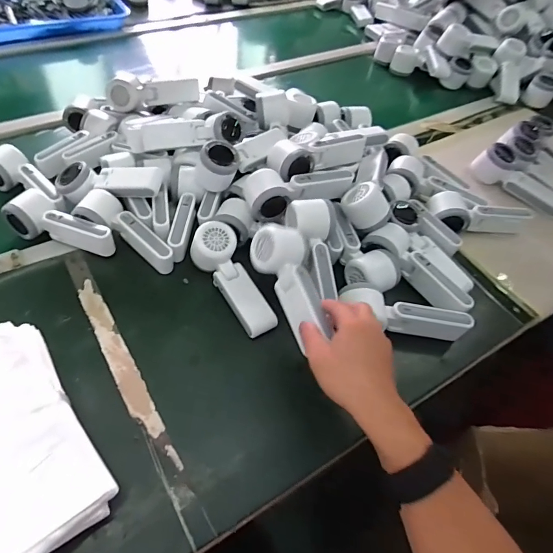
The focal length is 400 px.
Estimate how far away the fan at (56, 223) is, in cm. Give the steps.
Edge pixels: (8, 201), (109, 256)
Actual size ≈ 16.3 cm
Apparent size = √((109 - 8)² + (256 - 201)²) = 115 px
Distance from the camera = focal length · actual size / apparent size = 400 · 16.3 / 115 = 56.7 cm
